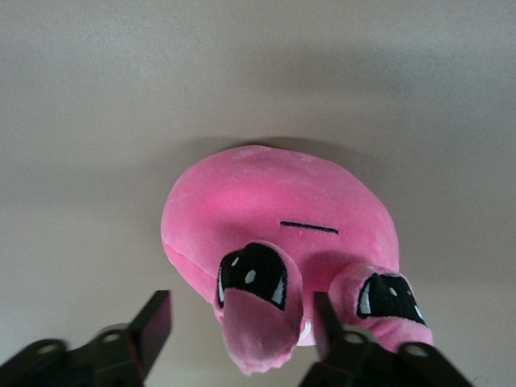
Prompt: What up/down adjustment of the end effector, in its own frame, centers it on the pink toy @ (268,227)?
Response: Up by 4.3 centimetres

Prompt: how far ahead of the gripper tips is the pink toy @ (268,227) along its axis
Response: 2.2 centimetres

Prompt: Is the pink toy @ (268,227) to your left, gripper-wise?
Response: No

